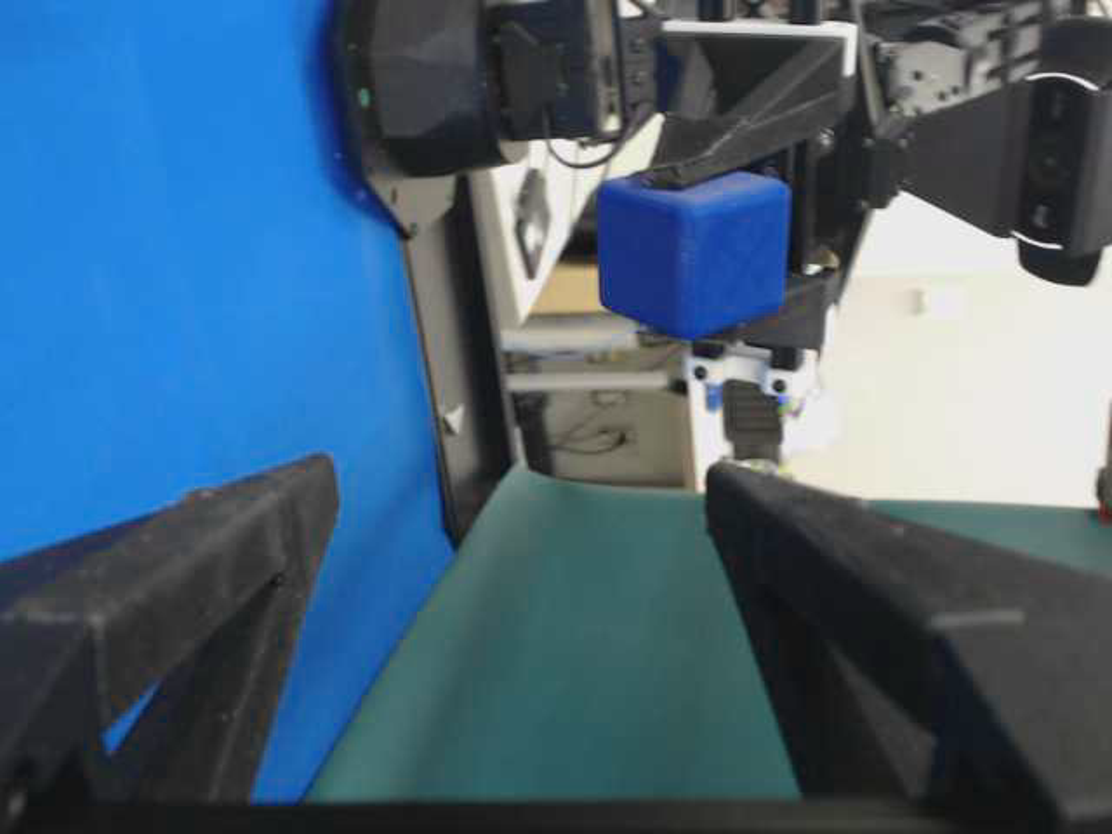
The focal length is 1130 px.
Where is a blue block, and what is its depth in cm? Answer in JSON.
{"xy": [692, 261], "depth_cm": 29.9}
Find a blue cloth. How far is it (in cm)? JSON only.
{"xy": [205, 317], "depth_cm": 57.7}
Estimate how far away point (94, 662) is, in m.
0.086
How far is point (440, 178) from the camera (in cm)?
78.1
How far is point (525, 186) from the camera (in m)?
1.222
